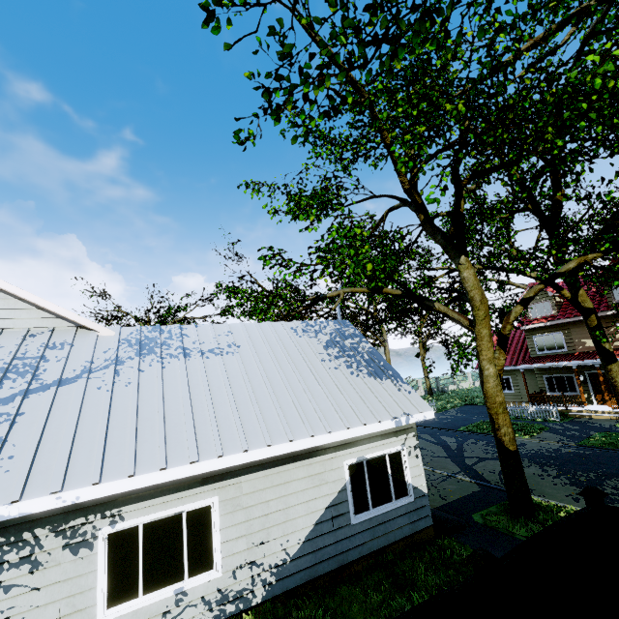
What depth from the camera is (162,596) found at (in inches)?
216

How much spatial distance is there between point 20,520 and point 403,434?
807 cm

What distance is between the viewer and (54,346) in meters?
7.59

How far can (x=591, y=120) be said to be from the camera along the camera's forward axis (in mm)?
7914

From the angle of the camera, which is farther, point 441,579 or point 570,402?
point 570,402

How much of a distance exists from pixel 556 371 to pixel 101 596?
27.7m

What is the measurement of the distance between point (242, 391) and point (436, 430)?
1845cm

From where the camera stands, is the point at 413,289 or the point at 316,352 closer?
the point at 316,352

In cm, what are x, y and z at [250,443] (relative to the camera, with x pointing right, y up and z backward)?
(-121, -277, -641)

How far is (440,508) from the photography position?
9.94 meters

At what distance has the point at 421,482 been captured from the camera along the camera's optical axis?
27.7ft

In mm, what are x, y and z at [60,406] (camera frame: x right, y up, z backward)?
(-4982, -1944, -6191)

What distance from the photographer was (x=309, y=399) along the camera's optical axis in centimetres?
789

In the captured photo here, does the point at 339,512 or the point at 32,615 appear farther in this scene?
the point at 339,512

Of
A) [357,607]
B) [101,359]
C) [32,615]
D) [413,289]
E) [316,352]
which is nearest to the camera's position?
[32,615]

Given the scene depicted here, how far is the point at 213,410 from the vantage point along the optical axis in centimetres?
688

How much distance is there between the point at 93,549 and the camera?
5.23m

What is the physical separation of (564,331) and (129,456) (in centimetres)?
2715

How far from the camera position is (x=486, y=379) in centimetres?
917

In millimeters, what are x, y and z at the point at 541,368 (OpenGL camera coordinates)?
(17577, -4440, -23484)

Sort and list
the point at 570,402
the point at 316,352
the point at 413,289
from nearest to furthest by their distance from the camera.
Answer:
the point at 316,352, the point at 413,289, the point at 570,402

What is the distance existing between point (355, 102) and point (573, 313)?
21830 mm

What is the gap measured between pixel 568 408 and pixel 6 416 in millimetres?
27599
